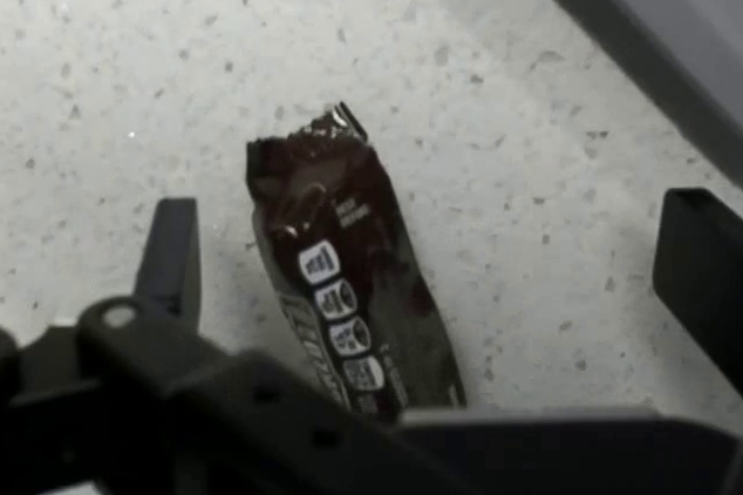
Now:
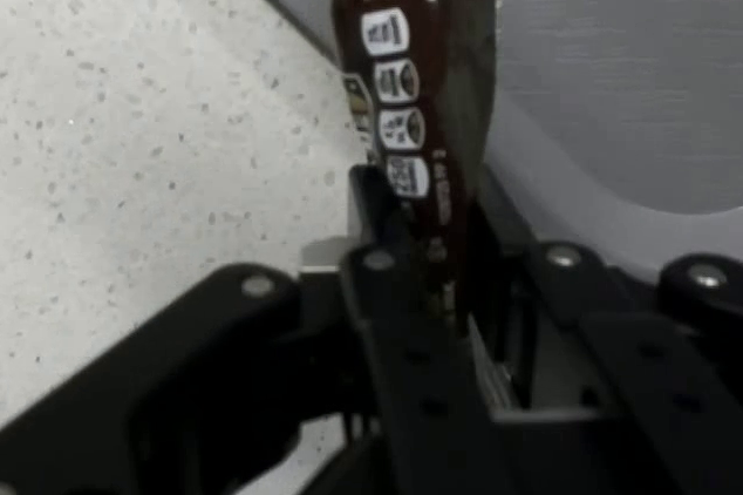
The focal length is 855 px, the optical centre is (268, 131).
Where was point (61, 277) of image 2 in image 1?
[72, 194]
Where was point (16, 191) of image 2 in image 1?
[18, 77]
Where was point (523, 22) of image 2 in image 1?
out of view
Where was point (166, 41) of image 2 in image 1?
out of view
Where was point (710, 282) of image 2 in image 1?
on the gripper
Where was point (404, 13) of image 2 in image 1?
out of view
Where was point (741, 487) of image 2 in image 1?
on the gripper
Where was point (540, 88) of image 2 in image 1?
out of view
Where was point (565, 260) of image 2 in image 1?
on the gripper
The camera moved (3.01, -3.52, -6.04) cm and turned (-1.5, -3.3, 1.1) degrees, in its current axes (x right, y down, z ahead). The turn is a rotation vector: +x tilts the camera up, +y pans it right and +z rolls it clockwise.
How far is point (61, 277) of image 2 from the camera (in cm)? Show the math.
In image 1: (72, 194)
Lens distortion: small
With the camera's turn undone = (72, 194) rotated by (1.5, 3.3, -1.1) degrees = (124, 174)
Parallax in y = 174 − 277 = -103 px
Pixels from centre = 174 − 131 = 43 px
Depth = (focal length × move down − pixels from centre × move ahead) / parallax = (855 × (-3.52) − 43 × (-6.04)) / (-103) = (-3009.6 − (-259.72)) / (-103) = -2749.88 / (-103) = 26.7 cm
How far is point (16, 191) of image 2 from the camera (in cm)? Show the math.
In image 1: (18, 77)
Lens distortion: small
With the camera's turn undone = (18, 77) rotated by (1.5, 3.3, -1.1) degrees = (69, 60)
Parallax in y = 60 − 191 = -131 px
Pixels from centre = 60 − 131 = -71 px
Depth = (focal length × move down − pixels from centre × move ahead) / parallax = (855 × (-3.52) − (-71) × (-6.04)) / (-131) = (-3009.6 − 428.84) / (-131) = -3438.44 / (-131) = 26.2 cm
